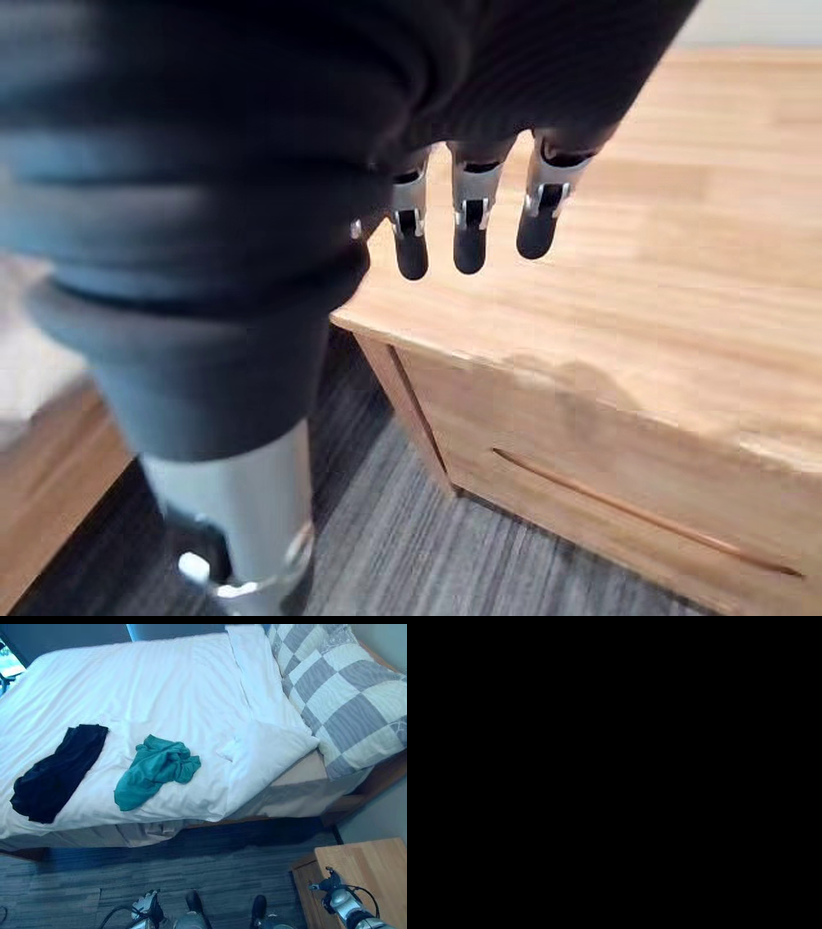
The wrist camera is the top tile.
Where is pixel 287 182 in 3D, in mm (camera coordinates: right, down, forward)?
(-14, -19, 53)

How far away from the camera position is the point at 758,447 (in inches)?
9.32

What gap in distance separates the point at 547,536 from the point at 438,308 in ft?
1.688

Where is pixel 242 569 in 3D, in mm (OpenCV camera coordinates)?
(-30, 48, 82)

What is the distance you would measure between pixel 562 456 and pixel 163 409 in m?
0.401

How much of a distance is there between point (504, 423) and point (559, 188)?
295mm

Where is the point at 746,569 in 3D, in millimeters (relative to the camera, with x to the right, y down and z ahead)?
(347, 237, 393)

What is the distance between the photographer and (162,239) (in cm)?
5.0

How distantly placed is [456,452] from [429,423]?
8.4cm

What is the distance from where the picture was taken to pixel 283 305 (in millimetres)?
61

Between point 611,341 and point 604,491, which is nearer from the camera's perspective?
point 611,341

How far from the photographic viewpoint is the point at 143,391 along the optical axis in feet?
0.201

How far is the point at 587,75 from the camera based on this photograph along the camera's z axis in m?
0.077

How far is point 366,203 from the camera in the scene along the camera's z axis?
0.215 ft

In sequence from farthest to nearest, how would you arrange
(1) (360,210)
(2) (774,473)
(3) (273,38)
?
(2) (774,473), (1) (360,210), (3) (273,38)

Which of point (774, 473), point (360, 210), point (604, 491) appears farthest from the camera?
point (604, 491)

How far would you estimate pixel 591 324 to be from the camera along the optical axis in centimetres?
30.0

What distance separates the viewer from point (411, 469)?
2.525 feet

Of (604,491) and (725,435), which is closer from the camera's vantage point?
(725,435)

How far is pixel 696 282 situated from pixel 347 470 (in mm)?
674

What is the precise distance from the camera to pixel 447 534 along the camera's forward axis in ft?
2.290

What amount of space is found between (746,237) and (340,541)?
0.729 meters

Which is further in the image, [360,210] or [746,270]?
[746,270]
